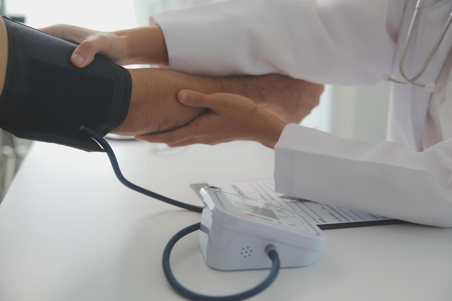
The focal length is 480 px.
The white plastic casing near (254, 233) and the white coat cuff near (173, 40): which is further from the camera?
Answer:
the white coat cuff
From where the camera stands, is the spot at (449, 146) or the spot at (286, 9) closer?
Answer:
the spot at (449, 146)
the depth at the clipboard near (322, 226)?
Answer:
556 millimetres
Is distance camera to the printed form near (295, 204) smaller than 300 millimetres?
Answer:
nope
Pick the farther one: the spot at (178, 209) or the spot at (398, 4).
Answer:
the spot at (398, 4)
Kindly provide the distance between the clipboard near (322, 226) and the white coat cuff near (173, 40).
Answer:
324 millimetres
